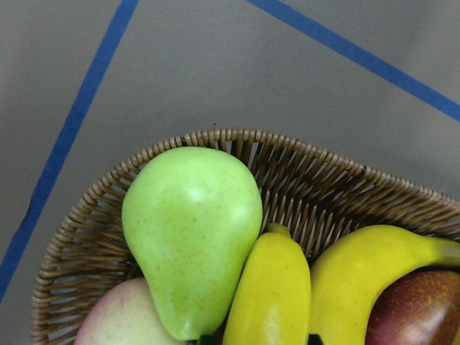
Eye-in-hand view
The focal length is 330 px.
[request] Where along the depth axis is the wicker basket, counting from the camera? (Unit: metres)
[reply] ~0.208 meters
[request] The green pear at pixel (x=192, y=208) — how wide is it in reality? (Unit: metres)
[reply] ~0.064 meters
